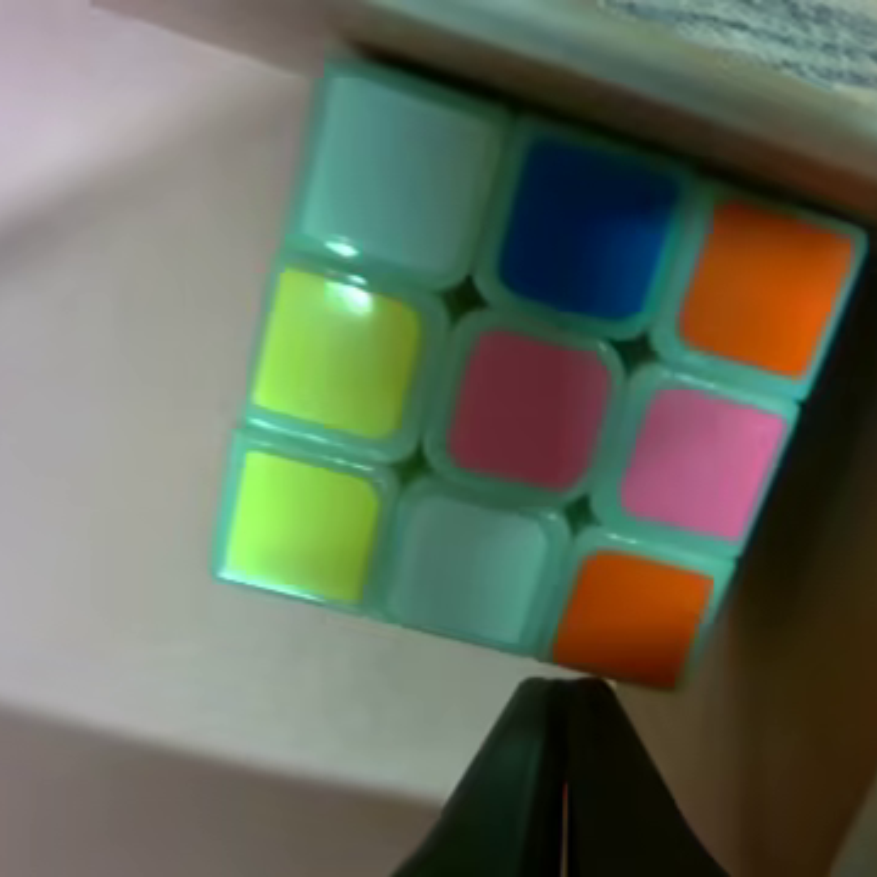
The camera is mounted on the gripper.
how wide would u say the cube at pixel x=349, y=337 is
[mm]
Somewhere near 17 millimeters.
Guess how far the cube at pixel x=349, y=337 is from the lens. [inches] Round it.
About 3 inches.
